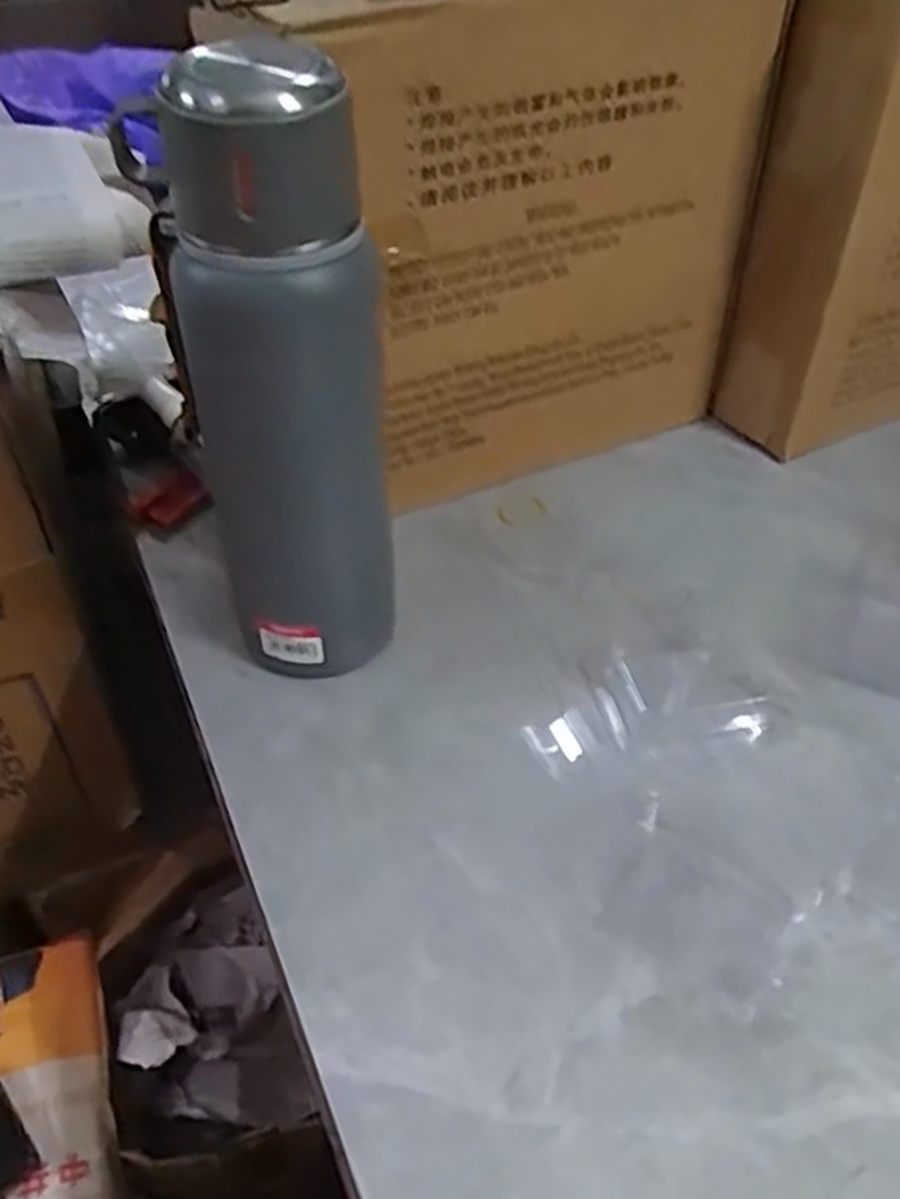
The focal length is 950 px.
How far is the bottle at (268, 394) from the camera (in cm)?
40.9
